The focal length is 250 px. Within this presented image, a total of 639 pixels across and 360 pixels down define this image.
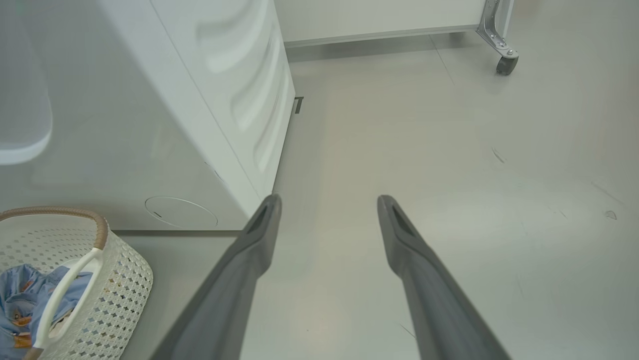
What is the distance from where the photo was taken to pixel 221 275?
73 mm

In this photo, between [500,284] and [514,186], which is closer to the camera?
[500,284]

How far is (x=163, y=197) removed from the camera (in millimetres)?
374

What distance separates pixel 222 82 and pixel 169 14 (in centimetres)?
10.4

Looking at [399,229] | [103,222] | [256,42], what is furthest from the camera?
[256,42]

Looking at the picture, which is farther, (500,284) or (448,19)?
(448,19)

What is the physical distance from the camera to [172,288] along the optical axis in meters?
0.435

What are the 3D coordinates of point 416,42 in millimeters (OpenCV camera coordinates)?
(390, -627, 956)

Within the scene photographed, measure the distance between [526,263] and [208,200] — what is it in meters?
0.501

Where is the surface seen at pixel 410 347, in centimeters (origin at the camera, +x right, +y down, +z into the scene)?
(12.6, 19.9, 32.7)

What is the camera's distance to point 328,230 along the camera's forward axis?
0.465 m

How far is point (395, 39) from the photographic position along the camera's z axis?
1.001m

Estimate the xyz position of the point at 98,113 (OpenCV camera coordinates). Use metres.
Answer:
(-0.232, -0.091, 0.251)

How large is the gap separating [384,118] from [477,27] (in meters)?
0.534

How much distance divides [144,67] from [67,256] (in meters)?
0.509

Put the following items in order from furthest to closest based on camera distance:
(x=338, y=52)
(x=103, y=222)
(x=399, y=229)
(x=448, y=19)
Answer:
(x=338, y=52) > (x=448, y=19) > (x=103, y=222) > (x=399, y=229)

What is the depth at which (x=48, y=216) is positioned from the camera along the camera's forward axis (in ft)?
1.273

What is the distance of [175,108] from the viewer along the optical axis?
0.248 metres

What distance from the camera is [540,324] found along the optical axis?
316 millimetres

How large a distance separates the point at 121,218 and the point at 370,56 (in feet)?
3.100

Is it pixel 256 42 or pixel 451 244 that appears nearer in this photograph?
pixel 451 244

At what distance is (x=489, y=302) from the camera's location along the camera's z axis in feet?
1.129

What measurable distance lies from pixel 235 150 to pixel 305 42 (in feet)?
2.425
